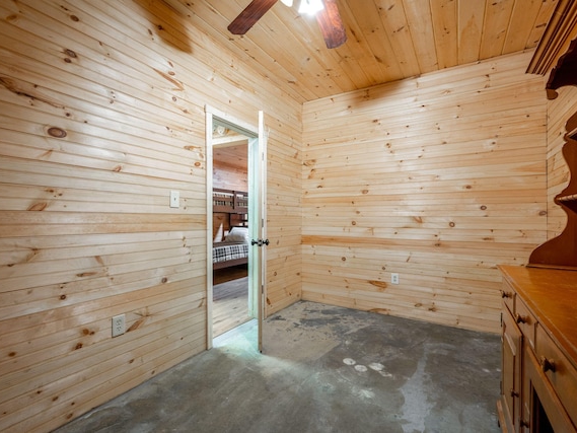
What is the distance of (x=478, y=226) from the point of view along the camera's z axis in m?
2.81

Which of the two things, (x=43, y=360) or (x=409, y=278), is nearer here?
(x=43, y=360)

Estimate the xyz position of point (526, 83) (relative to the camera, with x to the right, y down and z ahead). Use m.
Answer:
(2.18, -1.22, 2.63)

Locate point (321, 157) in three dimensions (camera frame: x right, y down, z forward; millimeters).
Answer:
(428, -770, 3631)

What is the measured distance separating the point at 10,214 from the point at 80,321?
2.21 feet

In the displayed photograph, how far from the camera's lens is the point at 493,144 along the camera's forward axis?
276 cm

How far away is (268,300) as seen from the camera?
3.12 m

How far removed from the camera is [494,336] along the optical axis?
2709 millimetres

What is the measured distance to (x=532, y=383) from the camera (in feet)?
3.19

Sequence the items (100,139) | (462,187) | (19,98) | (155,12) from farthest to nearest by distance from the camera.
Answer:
1. (462,187)
2. (155,12)
3. (100,139)
4. (19,98)

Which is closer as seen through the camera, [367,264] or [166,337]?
[166,337]

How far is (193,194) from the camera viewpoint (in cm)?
219

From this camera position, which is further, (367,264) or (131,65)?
(367,264)

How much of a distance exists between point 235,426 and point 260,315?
2.67 ft

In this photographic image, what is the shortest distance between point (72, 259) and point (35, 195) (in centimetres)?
38

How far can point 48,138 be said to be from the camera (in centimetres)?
139

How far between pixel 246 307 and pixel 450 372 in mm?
2127

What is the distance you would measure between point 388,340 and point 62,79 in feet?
10.0

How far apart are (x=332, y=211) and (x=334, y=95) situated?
147 centimetres

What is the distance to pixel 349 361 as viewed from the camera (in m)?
2.18

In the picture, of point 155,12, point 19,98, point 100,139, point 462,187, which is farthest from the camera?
point 462,187

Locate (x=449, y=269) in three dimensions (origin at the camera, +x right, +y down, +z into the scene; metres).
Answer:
(1.66, 0.54, 2.93)

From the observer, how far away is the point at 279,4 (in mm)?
2007
